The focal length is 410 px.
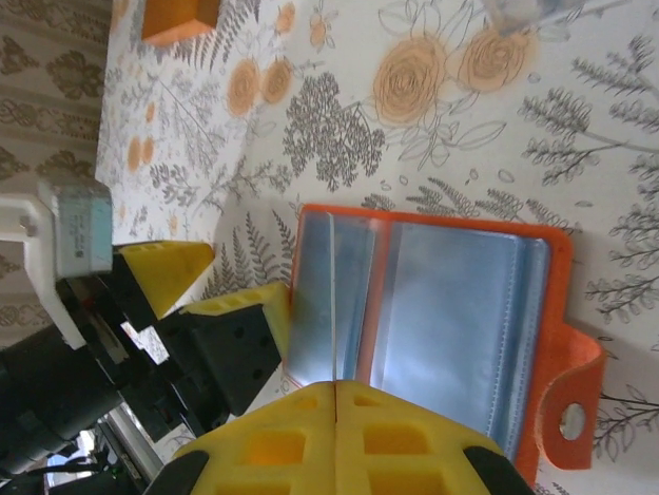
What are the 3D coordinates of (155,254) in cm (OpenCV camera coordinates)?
(-12.0, 0.5, 28.3)

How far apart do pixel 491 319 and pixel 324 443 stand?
0.098 m

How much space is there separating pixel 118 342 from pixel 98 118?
0.548 metres

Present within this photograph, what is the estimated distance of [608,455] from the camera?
0.130 metres

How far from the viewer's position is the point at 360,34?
0.215m

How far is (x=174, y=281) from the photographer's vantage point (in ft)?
0.974

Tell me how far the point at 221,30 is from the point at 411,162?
22.3 centimetres

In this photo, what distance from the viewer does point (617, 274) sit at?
0.130m

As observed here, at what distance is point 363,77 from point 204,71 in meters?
0.186

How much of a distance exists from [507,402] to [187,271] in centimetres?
23.4

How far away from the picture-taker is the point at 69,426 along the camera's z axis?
19.8 cm

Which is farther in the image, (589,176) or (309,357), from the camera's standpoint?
(309,357)

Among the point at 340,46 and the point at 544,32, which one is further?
the point at 340,46

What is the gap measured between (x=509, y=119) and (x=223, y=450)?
0.150 metres

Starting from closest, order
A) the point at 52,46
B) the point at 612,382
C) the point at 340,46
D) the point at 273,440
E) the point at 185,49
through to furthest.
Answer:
the point at 273,440 < the point at 612,382 < the point at 340,46 < the point at 185,49 < the point at 52,46

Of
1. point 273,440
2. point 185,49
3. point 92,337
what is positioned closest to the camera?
point 273,440

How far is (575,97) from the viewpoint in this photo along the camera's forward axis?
14.1 cm

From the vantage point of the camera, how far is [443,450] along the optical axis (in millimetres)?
62

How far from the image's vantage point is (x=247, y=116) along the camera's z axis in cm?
28.9

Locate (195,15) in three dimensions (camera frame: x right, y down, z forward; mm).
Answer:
(-104, -180, 316)

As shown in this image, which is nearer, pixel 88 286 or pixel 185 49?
pixel 88 286

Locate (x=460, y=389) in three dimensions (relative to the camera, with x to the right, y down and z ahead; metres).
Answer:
(0.048, 0.053, 0.152)

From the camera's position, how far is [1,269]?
0.562m
